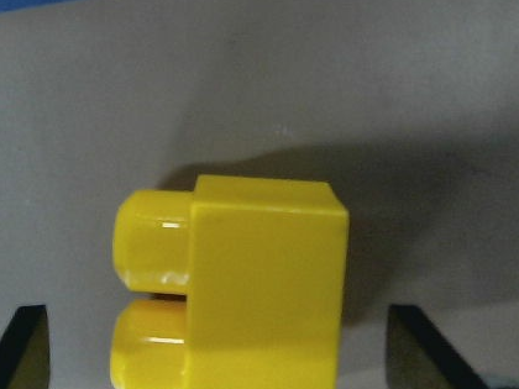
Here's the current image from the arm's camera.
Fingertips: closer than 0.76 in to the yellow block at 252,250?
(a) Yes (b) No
b
